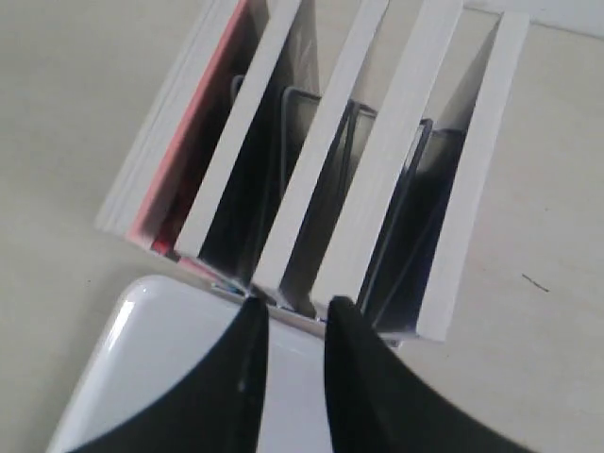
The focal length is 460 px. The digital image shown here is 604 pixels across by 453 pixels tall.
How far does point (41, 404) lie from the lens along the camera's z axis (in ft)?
1.250

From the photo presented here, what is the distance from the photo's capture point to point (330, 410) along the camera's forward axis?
106 millimetres

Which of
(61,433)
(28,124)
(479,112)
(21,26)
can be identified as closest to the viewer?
(479,112)

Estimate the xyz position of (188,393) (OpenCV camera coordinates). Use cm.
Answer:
(-1.8, 2.9, 7.4)

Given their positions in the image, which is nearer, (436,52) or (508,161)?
(436,52)

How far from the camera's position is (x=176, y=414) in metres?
0.067

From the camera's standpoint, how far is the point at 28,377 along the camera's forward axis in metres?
0.389

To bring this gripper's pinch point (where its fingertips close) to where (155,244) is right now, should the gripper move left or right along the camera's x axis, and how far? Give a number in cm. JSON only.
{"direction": "left", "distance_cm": 6.6}

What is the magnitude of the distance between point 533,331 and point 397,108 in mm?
253

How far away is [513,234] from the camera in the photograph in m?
0.381

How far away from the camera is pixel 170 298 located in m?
0.392

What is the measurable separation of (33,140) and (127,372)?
0.812ft

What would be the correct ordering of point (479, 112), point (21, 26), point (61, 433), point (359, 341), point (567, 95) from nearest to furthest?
point (359, 341) < point (479, 112) < point (61, 433) < point (567, 95) < point (21, 26)

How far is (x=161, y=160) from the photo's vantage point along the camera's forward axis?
0.202 meters

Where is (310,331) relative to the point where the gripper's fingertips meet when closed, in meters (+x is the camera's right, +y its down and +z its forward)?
(0.009, 0.068, 0.253)

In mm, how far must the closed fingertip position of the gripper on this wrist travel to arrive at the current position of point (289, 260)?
64

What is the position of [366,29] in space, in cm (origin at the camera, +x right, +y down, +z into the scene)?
(3.0, -8.0, 21.2)

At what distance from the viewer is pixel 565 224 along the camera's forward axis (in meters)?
0.378

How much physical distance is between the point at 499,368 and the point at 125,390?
0.291 meters

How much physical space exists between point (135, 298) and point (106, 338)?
0.037 metres

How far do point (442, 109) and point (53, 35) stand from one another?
0.409 m

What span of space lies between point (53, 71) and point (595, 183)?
1.708ft

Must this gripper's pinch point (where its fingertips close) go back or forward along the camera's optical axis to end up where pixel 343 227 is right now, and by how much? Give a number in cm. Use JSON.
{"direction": "forward", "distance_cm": 5.6}

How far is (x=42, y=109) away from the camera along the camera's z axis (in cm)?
47.1

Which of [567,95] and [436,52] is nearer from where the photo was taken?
[436,52]

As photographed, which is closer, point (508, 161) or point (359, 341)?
point (359, 341)

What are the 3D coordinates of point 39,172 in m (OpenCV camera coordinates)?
(-0.250, -0.033, 0.448)
